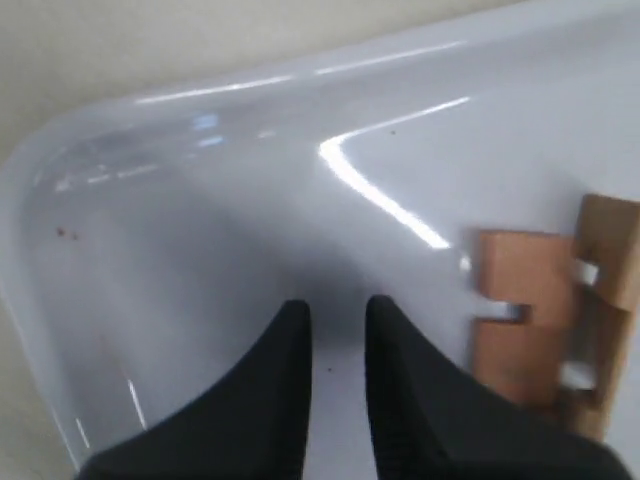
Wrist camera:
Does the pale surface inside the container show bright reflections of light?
Yes, it does.
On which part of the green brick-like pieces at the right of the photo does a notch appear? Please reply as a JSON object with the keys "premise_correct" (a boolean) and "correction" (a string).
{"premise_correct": false, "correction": "The pieces at the right of the photo are brown, not green."}
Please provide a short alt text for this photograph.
Two dark gripper fingers reach over a pale container with brown, blocky pieces at its right side.
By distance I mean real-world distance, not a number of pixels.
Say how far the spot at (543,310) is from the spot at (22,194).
5.3 in.
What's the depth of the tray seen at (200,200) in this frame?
4.7 in.
